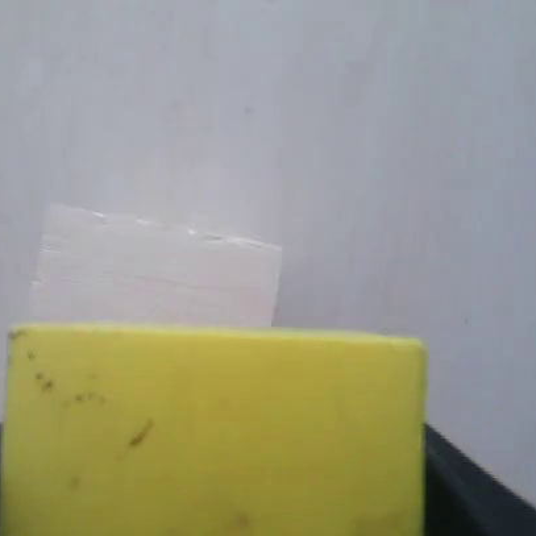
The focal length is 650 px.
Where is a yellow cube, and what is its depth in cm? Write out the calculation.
Pixel: (206, 481)
Edge pixels: (1, 478), (421, 485)
Span in pixels = sqrt((421 - 1)**2 + (485 - 478)**2) = 420 px
Real span ~ 5.4 cm
Depth = focal length * real span / span in pixels = 650 * 5.4 / 420 = 8.4 cm
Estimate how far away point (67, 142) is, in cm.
29.7
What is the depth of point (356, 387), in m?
0.085
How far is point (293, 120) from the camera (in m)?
0.298
